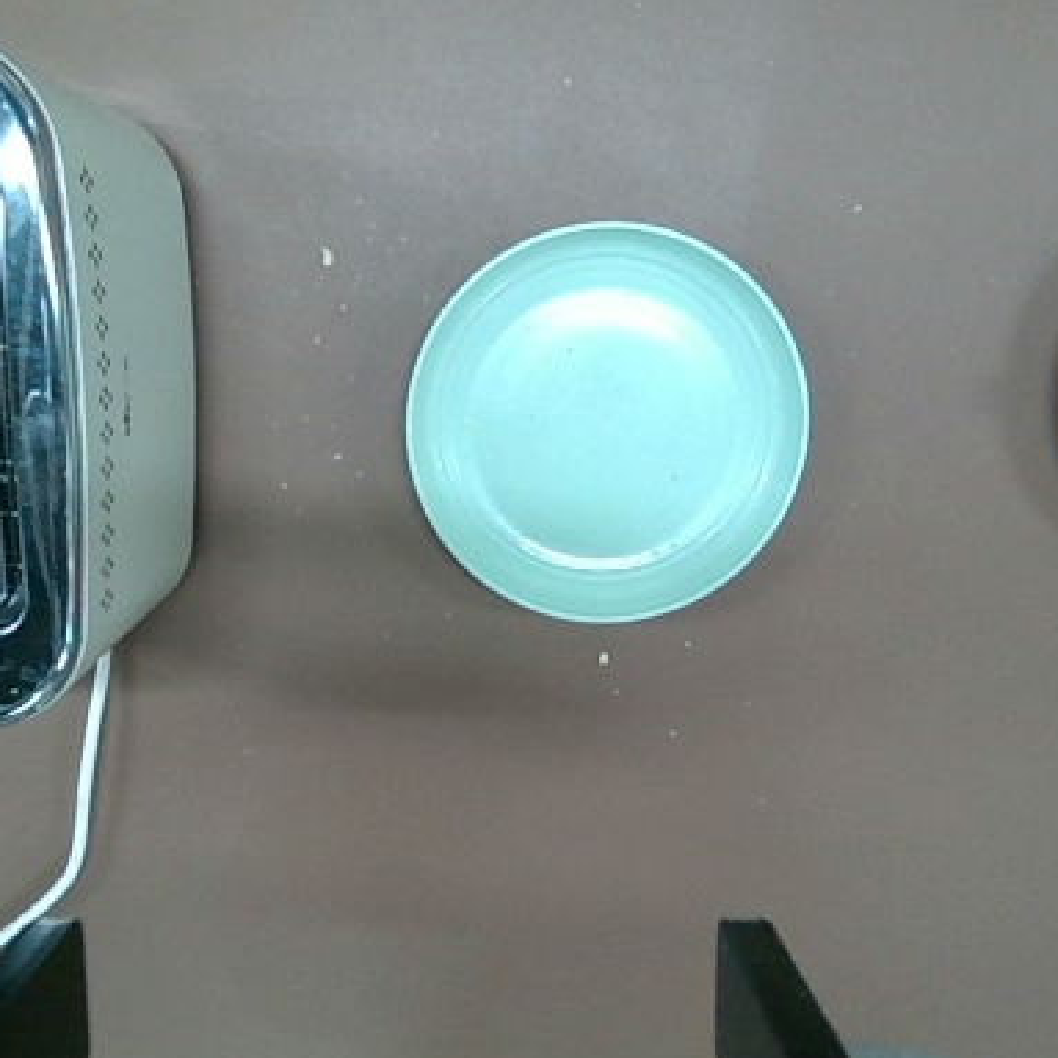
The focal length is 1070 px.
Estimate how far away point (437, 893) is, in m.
0.61
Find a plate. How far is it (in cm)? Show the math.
Position in the image: (609, 388)
Edge pixels: (407, 421), (808, 421)
Span in pixels = 808 − 407 = 401 px
Physical span ≈ 19.9 cm
Distance = focal length × physical span ÷ span in pixels = 1070 × 19.9 ÷ 401 = 53.1 cm
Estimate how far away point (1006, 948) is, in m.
0.62
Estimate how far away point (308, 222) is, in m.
0.53
